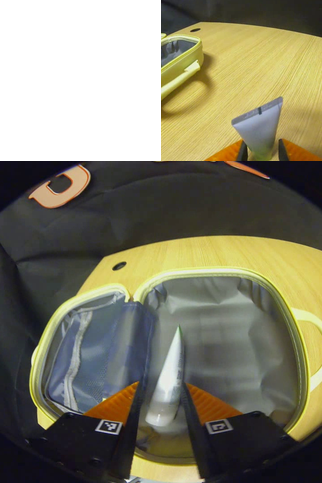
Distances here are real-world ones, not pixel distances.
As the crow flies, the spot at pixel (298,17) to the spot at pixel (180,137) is 0.54 m.
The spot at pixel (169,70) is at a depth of 0.25 m.
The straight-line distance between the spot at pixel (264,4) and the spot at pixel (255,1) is 0.04 m.
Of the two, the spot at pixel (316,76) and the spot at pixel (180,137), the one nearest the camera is the spot at pixel (180,137).
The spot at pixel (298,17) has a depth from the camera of 0.46 m.
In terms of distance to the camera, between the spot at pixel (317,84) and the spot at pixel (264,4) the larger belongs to the spot at pixel (264,4).
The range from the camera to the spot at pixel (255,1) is 0.50 m.
